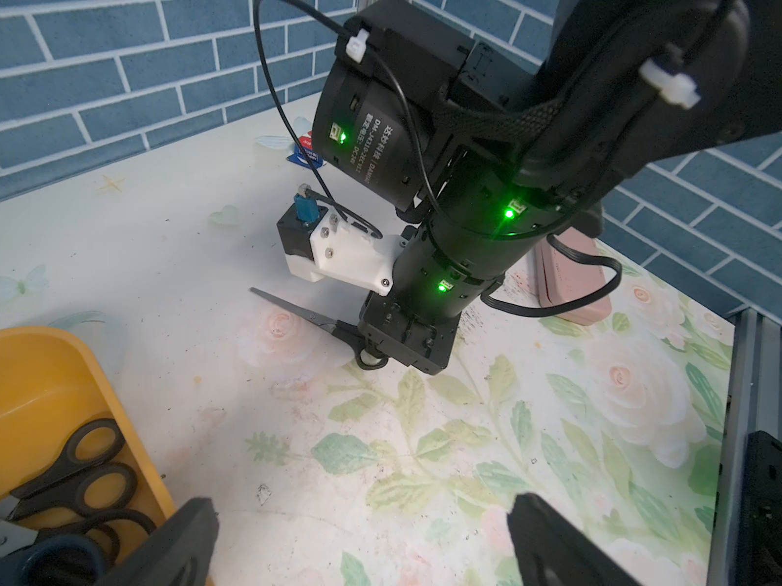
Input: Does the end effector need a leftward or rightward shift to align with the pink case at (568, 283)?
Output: right
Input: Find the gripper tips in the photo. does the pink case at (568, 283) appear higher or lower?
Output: higher
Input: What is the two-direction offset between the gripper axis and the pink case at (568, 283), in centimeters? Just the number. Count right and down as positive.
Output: 23.0, 5.3
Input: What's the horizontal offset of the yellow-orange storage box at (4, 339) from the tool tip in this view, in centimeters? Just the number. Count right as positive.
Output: -22.5
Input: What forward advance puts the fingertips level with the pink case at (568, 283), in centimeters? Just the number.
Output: 27.8
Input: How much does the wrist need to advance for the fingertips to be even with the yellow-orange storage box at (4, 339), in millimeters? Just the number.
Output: 114
